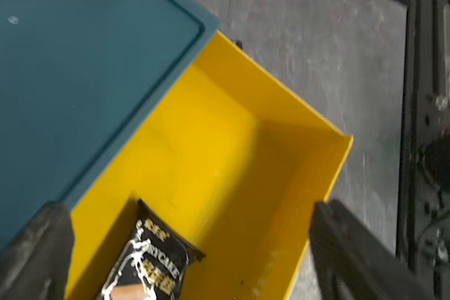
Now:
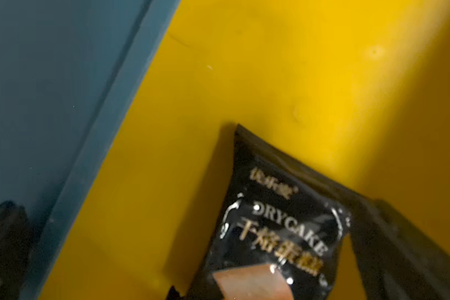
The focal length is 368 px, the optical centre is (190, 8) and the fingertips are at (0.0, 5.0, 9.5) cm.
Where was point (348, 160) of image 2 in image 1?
[194, 230]
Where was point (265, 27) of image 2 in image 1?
[162, 148]
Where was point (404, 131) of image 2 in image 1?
[223, 218]
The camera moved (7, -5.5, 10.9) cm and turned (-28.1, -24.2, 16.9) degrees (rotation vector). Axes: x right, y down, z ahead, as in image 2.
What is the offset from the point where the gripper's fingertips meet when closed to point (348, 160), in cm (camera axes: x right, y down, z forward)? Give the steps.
In image 1: (194, 230)
Lens distortion: small, but non-square pixels can throw off triangulation
Depth by eye ≈ 13.8 cm
Right of the camera ≈ 5.9 cm
Down from the camera ≈ 5.3 cm
From the fingertips = (right, down, depth) − fingertips = (5.9, 5.3, 13.8) − (0.0, 5.0, 9.5) = (5.9, 0.3, 4.3) cm
Between the fingers? no
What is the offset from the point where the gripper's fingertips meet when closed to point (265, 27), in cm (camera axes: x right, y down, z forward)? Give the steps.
In image 1: (162, 148)
Lens distortion: small, but non-square pixels can throw off triangulation
Depth by eye ≈ 14.8 cm
Right of the camera = (x − centre x) × depth / focal length = (265 − 190) × 14.8 / 368 = 3.0 cm
Down from the camera = (y − centre y) × depth / focal length = (27 − 8) × 14.8 / 368 = 0.8 cm
From the fingertips = (right, down, depth) − fingertips = (3.0, 0.8, 14.8) − (0.0, 5.0, 9.5) = (3.0, -4.2, 5.3) cm
Between the fingers? no
